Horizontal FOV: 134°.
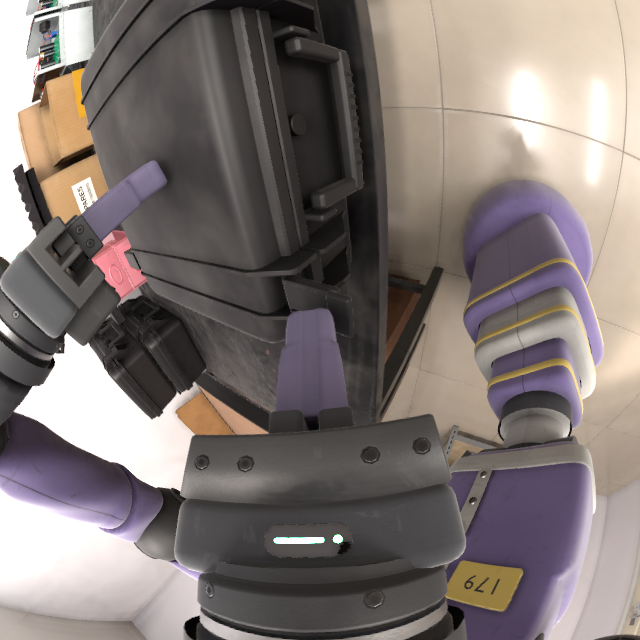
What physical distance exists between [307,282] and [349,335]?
0.03 m

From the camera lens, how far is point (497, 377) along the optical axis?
35.2 centimetres

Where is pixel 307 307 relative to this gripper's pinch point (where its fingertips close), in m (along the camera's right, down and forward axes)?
(-0.003, -0.008, 0.018)

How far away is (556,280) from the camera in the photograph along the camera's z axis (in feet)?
1.07

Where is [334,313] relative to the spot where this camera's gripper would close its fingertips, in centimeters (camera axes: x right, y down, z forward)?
(1.1, -0.5, 0.1)

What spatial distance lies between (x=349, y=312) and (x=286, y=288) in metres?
0.04

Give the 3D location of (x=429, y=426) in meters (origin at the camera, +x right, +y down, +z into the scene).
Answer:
(0.028, 0.027, 0.063)

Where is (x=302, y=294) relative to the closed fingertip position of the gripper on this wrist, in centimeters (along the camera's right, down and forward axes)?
(-0.5, -1.5, 1.4)

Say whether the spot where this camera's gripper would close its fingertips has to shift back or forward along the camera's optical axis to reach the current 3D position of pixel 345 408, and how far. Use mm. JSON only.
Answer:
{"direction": "back", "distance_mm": 49}

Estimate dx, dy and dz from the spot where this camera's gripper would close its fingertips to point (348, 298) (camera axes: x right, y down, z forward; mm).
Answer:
(17, -11, -8)

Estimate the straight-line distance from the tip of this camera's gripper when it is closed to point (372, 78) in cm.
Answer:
18.3

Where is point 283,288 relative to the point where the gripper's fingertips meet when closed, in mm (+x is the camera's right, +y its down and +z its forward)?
(-18, -20, 33)

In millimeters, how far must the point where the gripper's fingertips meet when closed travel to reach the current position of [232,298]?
72

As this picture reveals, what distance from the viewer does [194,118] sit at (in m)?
0.10

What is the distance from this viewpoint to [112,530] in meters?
0.14

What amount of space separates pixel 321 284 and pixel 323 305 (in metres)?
0.01

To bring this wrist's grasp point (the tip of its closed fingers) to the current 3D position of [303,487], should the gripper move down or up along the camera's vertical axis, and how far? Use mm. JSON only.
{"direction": "down", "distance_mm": 38}

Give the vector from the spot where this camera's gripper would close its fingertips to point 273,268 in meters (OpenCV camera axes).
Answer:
(-0.021, -0.029, 0.012)

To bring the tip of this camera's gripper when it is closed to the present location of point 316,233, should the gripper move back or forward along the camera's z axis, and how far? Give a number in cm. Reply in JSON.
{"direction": "forward", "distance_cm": 4.2}

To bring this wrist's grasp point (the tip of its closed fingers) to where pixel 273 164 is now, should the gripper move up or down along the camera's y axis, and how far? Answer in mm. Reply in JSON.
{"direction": "up", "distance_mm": 79}
